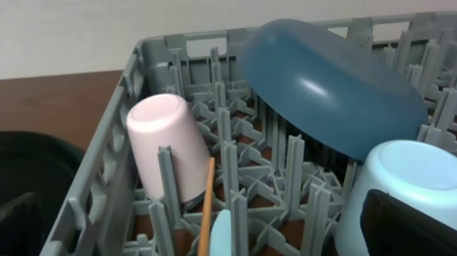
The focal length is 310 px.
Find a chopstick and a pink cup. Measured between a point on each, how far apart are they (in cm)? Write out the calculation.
Chopstick: pixel (206, 219), depth ≈ 25.1 cm
Pink cup: pixel (161, 124), depth ≈ 26.0 cm
Offset in the image plane ≈ 8.5 cm
Depth offset = 26.0 - 25.1 = 0.9 cm
Total distance = sqrt(offset in the image plane^2 + depth offset^2) = sqrt(8.5^2 + 0.9^2) = 8.5 cm
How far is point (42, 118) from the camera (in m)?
0.491
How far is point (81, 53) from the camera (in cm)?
61.3
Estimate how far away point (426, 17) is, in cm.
46.7
